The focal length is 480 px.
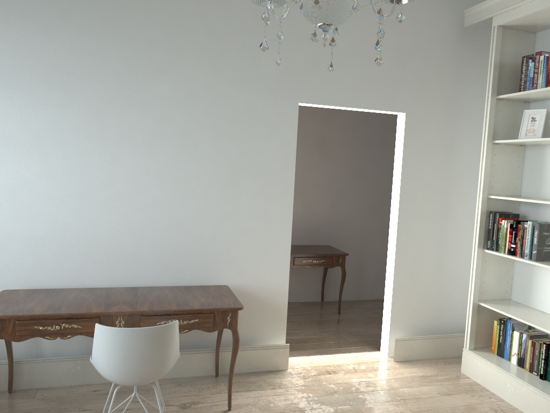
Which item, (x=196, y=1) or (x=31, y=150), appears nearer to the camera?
(x=31, y=150)

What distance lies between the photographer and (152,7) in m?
3.18

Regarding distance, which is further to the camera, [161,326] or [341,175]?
[341,175]

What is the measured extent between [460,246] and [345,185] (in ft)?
5.61

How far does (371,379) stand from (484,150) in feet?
6.21

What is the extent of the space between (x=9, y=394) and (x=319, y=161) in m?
3.62

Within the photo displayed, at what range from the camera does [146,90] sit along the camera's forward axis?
322 cm

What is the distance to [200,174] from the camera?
3374mm

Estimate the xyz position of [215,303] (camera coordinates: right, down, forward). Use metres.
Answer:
(-0.37, 0.60, 2.95)

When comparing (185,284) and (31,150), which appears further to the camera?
(185,284)

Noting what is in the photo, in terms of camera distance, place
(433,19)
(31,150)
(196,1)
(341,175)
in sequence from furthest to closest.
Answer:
(341,175), (433,19), (196,1), (31,150)

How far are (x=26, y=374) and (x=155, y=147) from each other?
1.69 m

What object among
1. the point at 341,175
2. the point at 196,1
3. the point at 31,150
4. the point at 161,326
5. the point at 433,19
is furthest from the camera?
the point at 341,175

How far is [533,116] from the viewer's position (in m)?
3.40

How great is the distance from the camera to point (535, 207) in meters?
3.56

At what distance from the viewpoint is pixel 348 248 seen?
556cm

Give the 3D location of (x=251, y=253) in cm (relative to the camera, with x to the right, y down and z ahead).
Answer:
(-18, 35, 354)

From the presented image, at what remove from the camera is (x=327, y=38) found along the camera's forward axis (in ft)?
5.02

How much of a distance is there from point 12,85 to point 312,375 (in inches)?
111

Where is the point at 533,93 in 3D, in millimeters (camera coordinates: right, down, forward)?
(1758, -769, 3238)

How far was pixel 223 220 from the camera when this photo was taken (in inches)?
136

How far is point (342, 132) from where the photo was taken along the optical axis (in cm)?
540

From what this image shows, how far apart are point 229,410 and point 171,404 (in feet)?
1.21
